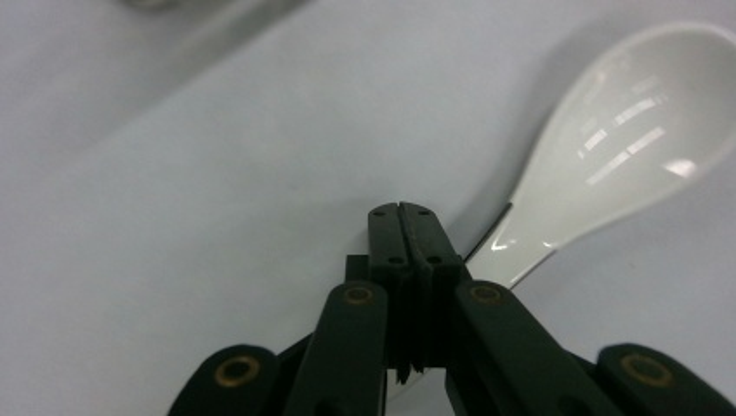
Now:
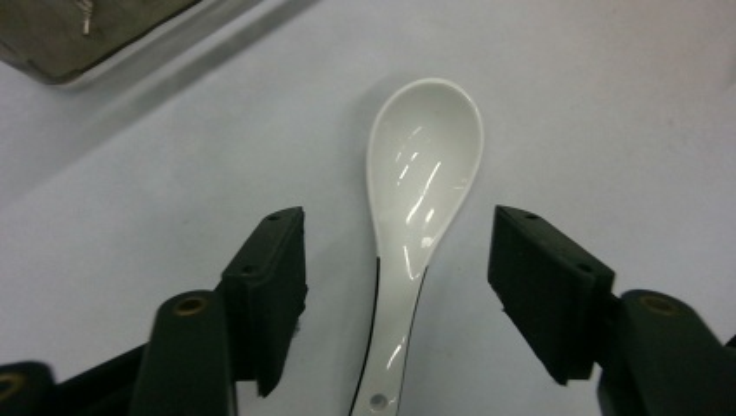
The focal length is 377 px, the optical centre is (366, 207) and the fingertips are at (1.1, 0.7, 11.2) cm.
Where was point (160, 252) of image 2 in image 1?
[260, 223]
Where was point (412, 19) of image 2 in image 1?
out of view
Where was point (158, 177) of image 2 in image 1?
[259, 128]
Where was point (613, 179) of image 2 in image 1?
out of view
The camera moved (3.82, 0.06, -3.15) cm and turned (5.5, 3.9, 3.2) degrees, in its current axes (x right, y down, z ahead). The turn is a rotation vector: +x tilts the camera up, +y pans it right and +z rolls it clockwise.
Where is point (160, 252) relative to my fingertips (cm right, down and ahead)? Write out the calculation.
Same point in image 1: (260, 223)
Lens distortion: small
Without the rotation = (260, 223) rotated by (-5.5, -3.9, -3.2) degrees = (233, 267)
Parallax in x = 233 - 160 = 73 px
Pixels from centre = 233 - 366 = -133 px
Depth = (focal length * move right - pixels from centre * move ahead) / parallax = (377 * 3.82 - (-133) * (-3.15)) / 73 = (1440.14 - 418.95) / 73 = 1021.19 / 73 = 14.0 cm
Right of the camera = (x - centre x) * depth / focal length = (160 - 366) * 14.0 / 377 = -7.6 cm
Down from the camera = (y - centre y) * depth / focal length = (252 - 207) * 14.0 / 377 = 1.7 cm
From the fingertips = (right, down, depth) - fingertips = (-7.6, 1.7, 14.0) - (1.1, 0.7, 11.2) = (-8.7, 1.0, 2.8) cm
Between the fingers? no
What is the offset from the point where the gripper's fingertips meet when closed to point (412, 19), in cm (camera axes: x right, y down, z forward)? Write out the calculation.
Same point in image 1: out of view, so can't triangulate
Depth by eye ~ 15.7 cm
Right of the camera = (x - centre x) * depth / focal length = (412 - 366) * 15.7 / 377 = 1.9 cm
Down from the camera = (y - centre y) * depth / focal length = (19 - 207) * 15.7 / 377 = -7.8 cm
From the fingertips = (right, down, depth) - fingertips = (1.9, -7.8, 15.7) - (1.1, 0.7, 11.2) = (0.8, -8.5, 4.5) cm
Between the fingers? no
